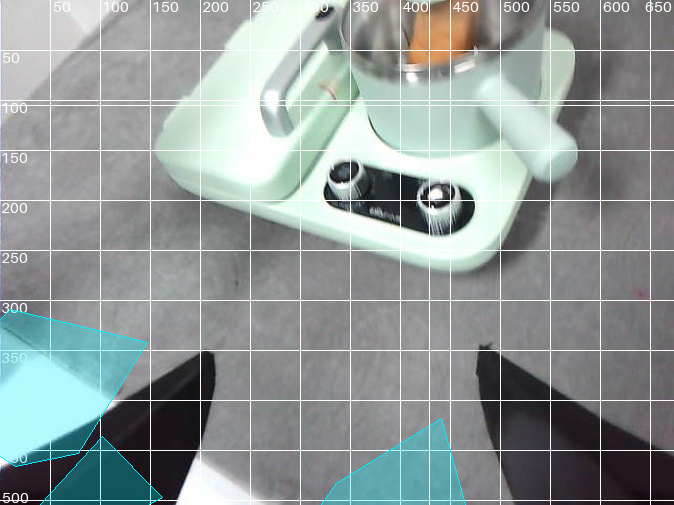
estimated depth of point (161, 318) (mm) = 477
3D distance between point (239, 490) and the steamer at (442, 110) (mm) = 329
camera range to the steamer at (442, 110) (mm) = 357
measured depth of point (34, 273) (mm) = 569
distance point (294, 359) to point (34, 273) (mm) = 370
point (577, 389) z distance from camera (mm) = 333
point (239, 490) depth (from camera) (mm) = 367
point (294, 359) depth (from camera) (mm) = 410
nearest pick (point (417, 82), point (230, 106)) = point (417, 82)
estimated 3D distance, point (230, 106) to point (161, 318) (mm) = 223
